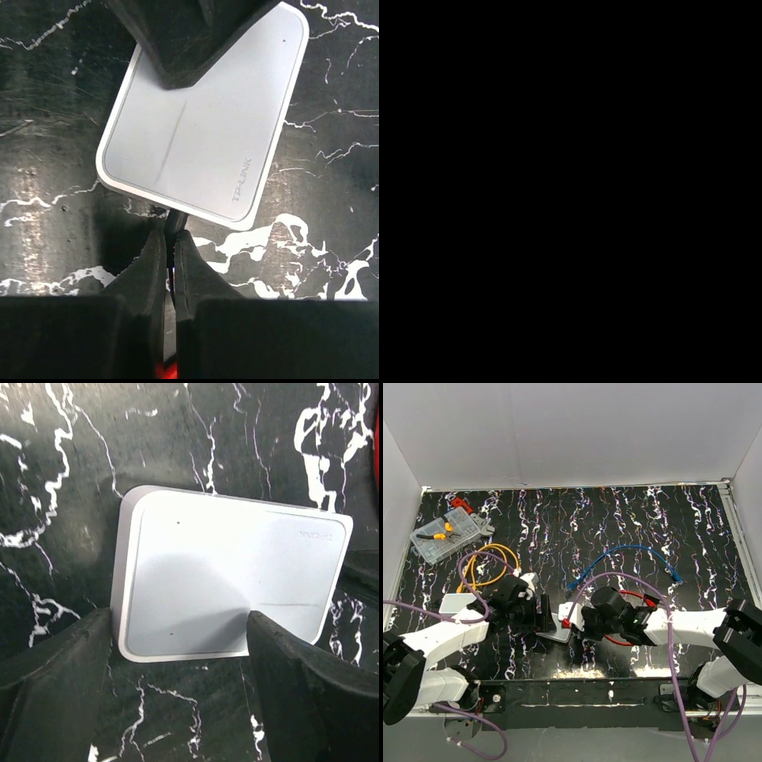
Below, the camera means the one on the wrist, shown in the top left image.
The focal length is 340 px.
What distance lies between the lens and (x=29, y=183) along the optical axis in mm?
153

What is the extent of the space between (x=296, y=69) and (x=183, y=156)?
0.210 feet

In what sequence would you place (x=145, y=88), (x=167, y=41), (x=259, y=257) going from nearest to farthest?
(x=167, y=41) → (x=145, y=88) → (x=259, y=257)

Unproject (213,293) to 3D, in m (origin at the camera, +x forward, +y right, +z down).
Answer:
(0.081, 0.006, 0.025)

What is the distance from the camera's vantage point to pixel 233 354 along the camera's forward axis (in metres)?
0.031

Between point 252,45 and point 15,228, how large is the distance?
0.431ft

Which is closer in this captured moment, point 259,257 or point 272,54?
point 272,54

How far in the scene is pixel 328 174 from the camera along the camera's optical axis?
187mm

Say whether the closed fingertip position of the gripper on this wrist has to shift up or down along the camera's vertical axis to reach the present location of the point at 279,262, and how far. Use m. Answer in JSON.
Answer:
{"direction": "down", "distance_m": 0.019}

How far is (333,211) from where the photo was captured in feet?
0.620

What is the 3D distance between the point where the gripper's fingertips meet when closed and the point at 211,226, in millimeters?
35

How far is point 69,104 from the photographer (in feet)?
0.511

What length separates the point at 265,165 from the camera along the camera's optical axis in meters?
0.143

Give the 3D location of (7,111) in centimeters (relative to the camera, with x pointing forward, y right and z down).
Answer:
(15.0, -8.2, -3.5)

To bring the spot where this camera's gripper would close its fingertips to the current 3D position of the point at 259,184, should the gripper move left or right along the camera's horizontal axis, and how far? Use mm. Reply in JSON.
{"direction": "right", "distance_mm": 43}

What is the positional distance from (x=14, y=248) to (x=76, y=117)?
0.216 feet

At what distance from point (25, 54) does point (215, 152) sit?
9.7 cm

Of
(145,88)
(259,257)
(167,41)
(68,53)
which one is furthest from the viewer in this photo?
(259,257)

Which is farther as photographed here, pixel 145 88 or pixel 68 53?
pixel 68 53

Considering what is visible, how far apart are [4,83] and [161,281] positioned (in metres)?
0.120

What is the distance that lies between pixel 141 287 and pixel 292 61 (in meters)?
0.117

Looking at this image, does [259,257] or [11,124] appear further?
[259,257]

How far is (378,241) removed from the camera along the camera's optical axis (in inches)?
7.73

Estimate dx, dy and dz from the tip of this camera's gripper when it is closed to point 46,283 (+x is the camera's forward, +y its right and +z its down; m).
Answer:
(0.007, -0.053, 0.025)

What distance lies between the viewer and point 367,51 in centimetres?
19.1

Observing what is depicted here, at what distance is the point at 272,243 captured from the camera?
18.1cm

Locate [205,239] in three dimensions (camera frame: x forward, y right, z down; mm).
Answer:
(173, 8, 25)
